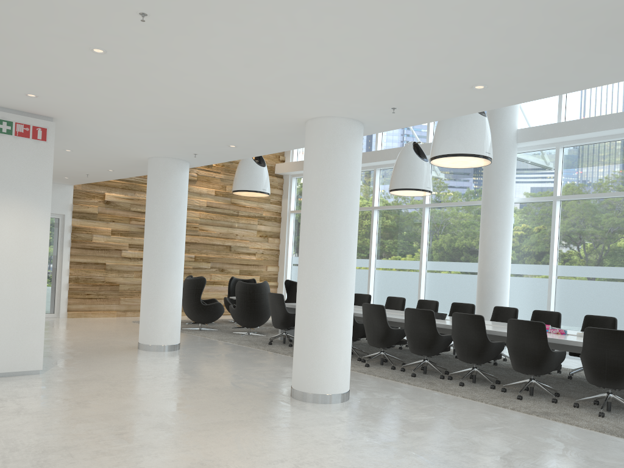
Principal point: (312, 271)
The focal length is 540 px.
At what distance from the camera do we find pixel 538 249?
11358mm

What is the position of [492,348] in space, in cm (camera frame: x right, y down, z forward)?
(236, 101, 707)

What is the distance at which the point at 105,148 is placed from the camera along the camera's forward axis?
817 centimetres

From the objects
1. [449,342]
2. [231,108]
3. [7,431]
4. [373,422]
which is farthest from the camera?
[449,342]

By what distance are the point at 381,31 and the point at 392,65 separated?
61cm

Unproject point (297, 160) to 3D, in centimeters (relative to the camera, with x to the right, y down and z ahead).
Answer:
(-44, -340, 1659)

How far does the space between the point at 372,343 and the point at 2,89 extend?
18.8ft

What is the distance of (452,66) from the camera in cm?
427

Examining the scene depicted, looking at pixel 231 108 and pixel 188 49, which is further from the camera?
pixel 231 108

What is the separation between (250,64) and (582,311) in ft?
29.2

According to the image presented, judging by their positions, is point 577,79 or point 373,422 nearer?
point 577,79

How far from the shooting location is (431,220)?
1331 centimetres

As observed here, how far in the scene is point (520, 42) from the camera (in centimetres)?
376

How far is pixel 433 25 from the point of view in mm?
3585

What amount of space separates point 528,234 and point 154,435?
947 cm

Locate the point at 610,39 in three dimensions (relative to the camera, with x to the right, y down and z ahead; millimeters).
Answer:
(2020, -1565, 3652)

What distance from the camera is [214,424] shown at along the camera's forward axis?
16.0 feet

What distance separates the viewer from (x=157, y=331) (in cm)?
860

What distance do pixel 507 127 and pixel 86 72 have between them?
8.79 metres

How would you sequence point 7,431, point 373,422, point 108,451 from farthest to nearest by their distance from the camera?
point 373,422
point 7,431
point 108,451

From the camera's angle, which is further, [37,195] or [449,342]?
[449,342]

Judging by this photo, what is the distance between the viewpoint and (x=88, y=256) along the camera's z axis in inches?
507

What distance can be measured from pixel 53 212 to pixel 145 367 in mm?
6787
